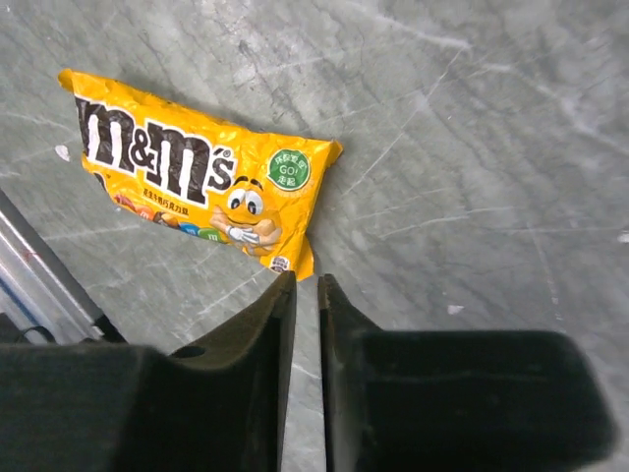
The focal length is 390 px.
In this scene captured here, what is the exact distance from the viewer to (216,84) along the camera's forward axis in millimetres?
159

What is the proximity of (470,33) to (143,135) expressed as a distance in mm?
128

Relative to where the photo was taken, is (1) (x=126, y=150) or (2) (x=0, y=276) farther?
(2) (x=0, y=276)

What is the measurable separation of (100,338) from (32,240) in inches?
3.22

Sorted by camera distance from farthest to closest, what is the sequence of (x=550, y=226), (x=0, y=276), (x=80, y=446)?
(x=0, y=276), (x=550, y=226), (x=80, y=446)

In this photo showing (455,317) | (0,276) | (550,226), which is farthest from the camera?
(0,276)

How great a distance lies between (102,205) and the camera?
0.710 feet

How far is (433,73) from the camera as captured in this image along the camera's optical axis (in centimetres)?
12.8

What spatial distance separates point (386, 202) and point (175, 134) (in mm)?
88

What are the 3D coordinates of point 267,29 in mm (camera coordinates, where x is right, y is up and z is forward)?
(-20, 75, 142)

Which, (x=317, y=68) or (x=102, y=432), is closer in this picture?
(x=102, y=432)

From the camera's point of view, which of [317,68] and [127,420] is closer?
[127,420]

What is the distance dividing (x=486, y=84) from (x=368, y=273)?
87 mm

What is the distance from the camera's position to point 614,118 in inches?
4.52

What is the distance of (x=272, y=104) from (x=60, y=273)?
0.695 feet

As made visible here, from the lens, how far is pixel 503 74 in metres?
0.121

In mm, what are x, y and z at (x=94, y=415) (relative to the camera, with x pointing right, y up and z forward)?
(-20, -16, 34)

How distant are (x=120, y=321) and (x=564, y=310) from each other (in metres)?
0.255

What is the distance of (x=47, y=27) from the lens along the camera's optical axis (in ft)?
0.588

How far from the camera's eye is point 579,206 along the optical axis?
128 millimetres

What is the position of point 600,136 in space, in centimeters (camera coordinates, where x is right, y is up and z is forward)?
(8.6, 3.0, 11.8)

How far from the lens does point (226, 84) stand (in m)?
0.157

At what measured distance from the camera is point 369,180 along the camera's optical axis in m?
0.152
